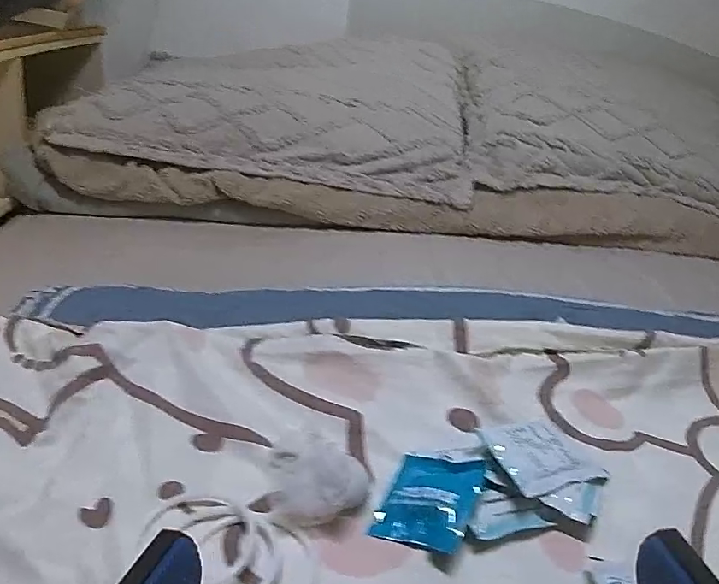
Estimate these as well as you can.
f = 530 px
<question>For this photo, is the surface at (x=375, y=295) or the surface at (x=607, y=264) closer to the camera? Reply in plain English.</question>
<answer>It looks like the surface at (x=375, y=295) is nearer.</answer>
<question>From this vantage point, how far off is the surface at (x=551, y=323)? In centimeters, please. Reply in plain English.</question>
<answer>Estimated at 47.2 cm.</answer>
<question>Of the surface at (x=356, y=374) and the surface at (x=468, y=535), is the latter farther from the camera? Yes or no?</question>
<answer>No.</answer>
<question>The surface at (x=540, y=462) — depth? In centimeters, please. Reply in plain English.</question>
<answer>Around 32.0 cm.</answer>
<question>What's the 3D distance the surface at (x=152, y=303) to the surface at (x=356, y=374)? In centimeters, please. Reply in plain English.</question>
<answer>Around 23.4 cm, point to point.</answer>
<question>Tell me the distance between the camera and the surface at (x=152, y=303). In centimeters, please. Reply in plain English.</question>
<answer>50.7 cm, roughly.</answer>
